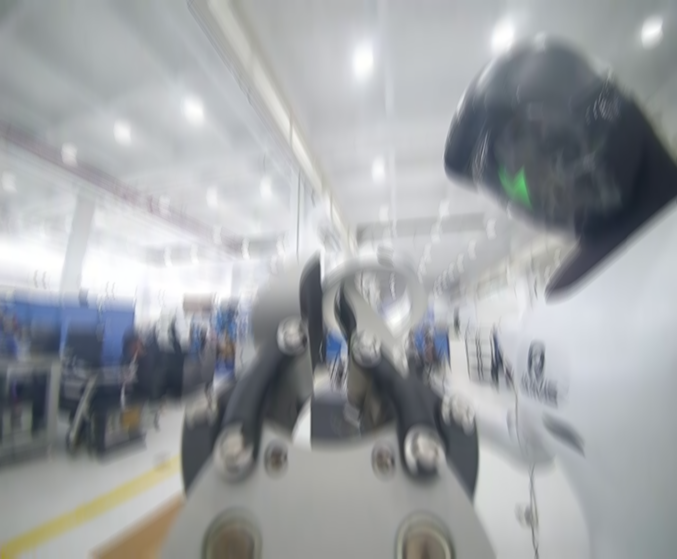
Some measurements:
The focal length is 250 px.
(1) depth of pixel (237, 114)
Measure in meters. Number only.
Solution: 3.54
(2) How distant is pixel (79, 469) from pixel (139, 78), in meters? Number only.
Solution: 4.45
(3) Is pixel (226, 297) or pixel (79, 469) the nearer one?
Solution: pixel (79, 469)
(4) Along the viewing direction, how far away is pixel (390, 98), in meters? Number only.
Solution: 3.39
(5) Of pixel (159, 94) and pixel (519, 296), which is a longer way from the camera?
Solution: pixel (519, 296)
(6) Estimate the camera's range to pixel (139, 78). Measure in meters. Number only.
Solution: 3.06
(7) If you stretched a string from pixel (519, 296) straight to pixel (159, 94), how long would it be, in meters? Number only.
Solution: 9.06
